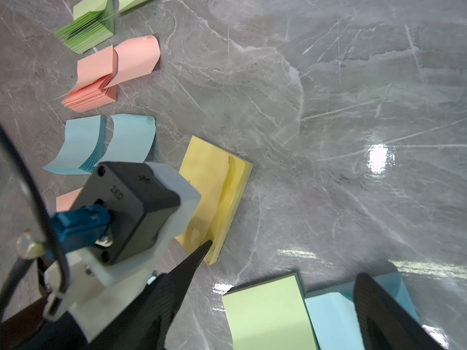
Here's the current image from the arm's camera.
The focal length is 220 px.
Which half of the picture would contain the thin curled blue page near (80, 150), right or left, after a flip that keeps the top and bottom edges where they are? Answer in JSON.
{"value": "right"}
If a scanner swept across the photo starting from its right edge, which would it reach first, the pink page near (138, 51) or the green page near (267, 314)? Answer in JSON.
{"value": "the green page"}
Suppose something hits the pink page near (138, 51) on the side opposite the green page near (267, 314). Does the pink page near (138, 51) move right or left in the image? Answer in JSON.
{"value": "right"}
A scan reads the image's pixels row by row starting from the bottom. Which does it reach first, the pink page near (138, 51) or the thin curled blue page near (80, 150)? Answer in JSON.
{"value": "the thin curled blue page"}
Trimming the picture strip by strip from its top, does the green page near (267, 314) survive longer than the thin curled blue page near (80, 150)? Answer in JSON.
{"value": "yes"}
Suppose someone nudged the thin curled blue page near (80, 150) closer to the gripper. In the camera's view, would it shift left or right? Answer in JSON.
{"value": "right"}
